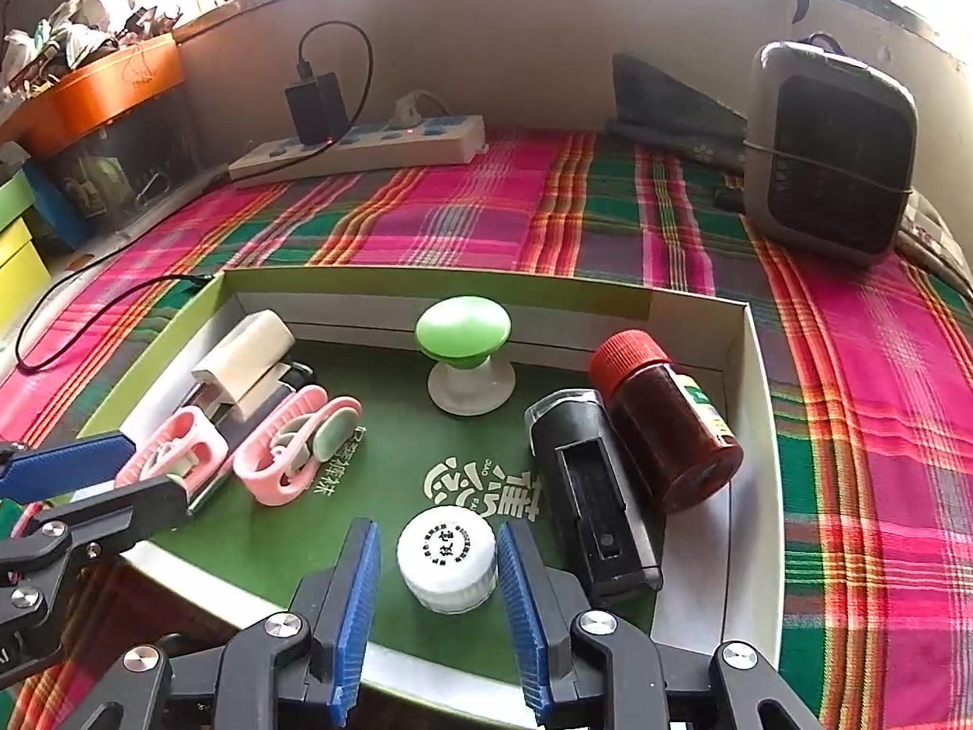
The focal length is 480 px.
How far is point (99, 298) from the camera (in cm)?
33.1
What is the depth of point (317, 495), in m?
0.166
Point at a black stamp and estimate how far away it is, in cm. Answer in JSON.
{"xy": [592, 491], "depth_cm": 12.6}
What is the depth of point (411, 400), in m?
0.189
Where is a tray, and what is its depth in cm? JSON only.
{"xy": [760, 389], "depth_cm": 12.3}
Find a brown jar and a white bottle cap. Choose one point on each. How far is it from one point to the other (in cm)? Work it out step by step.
Brown jar: at (665, 419), depth ~ 13.0 cm
White bottle cap: at (447, 566), depth ~ 12.2 cm
Difference across the image ~ 7.5 cm
Depth difference = 13.0 - 12.2 = 0.8 cm
Straight-line distance = sqrt(difference across the image**2 + depth difference**2) = sqrt(7.5**2 + 0.8**2) = 7.5 cm
